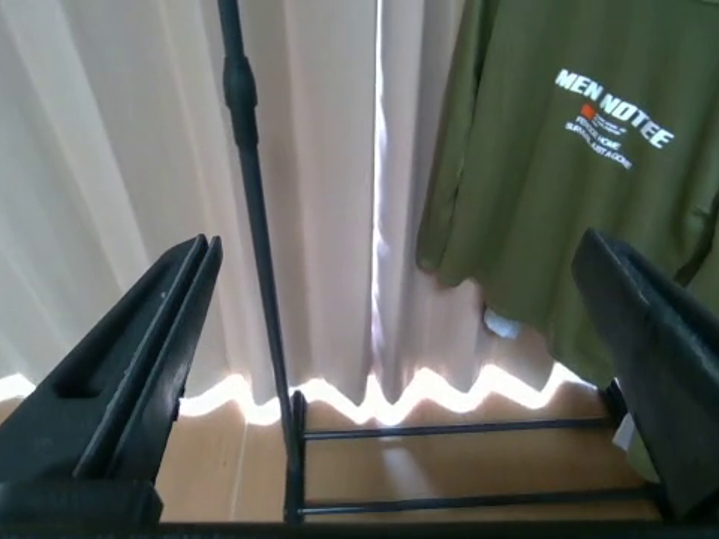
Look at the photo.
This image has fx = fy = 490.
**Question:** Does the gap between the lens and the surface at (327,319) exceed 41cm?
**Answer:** Yes.

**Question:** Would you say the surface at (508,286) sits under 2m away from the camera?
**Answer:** Yes.

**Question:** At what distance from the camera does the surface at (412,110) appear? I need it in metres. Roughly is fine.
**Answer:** Around 0.67m.

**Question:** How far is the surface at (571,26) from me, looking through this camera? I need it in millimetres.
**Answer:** Around 524mm.

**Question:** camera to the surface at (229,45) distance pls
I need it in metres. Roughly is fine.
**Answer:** Around 0.48m.

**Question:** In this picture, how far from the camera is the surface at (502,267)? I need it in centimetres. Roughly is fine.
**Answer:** Around 76cm.

